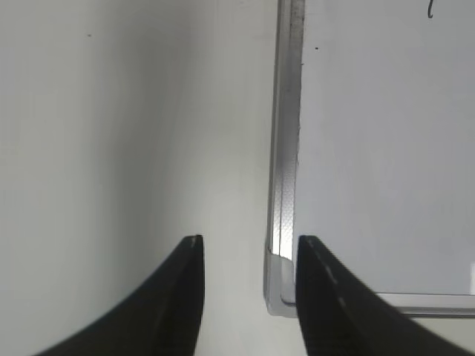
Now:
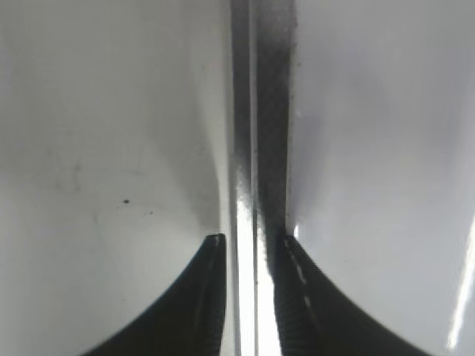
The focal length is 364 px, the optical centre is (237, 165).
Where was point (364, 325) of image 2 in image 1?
on the gripper
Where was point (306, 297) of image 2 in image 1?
on the gripper
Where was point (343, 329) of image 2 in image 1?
on the gripper
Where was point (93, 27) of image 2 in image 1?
out of view
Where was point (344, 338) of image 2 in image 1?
on the gripper
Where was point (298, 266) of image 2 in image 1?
on the gripper
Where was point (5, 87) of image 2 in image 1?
out of view
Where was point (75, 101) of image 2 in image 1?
out of view
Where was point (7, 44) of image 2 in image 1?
out of view
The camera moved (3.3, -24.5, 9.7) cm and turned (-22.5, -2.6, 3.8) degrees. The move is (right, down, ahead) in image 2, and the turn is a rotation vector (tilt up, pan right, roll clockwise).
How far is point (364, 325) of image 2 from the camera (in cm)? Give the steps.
In image 1: it moves with the camera, so can't triangulate
Estimated depth ≈ 7.0 cm
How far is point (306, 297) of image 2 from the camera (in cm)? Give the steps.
In image 1: it moves with the camera, so can't triangulate
Estimated depth ≈ 8.1 cm
